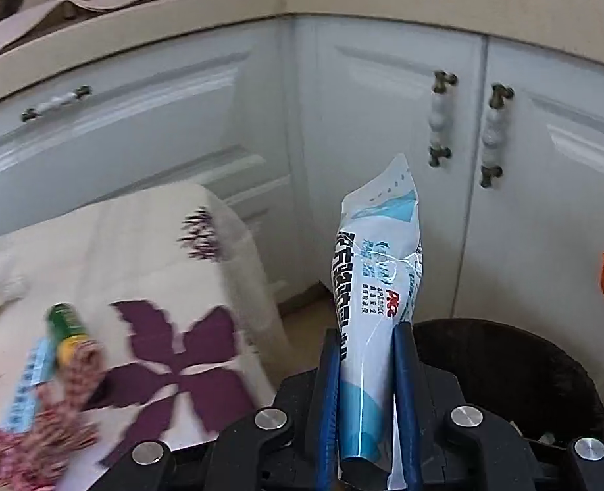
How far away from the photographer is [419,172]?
51.6 centimetres

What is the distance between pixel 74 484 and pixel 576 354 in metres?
0.495

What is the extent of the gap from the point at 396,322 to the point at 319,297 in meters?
0.904

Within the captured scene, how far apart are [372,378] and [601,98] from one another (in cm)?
32.8

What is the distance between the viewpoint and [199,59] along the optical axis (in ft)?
1.913

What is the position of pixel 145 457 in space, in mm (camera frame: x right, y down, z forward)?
(-33, 41, 68)

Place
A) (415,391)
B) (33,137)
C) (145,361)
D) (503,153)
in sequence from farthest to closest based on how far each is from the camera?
(33,137)
(503,153)
(145,361)
(415,391)

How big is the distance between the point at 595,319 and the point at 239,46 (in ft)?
2.117

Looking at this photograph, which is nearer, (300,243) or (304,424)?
(304,424)

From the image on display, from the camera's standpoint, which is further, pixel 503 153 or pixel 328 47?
pixel 328 47

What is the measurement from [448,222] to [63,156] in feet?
1.901

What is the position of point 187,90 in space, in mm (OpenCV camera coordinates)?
(-192, -246, 602)

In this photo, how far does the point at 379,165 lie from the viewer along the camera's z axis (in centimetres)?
58.7

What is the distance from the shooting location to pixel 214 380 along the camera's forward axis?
19.0cm

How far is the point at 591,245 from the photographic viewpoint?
32.5 centimetres

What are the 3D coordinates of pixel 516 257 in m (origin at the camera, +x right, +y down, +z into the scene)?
(0.250, 0.014, 0.425)

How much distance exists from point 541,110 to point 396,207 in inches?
11.05

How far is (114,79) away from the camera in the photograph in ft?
1.731

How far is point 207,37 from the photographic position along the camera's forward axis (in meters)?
0.568

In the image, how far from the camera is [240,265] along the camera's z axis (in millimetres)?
455

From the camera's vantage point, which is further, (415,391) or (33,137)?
(33,137)

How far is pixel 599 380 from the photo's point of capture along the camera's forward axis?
0.362 metres

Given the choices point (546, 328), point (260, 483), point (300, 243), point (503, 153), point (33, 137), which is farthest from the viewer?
point (300, 243)
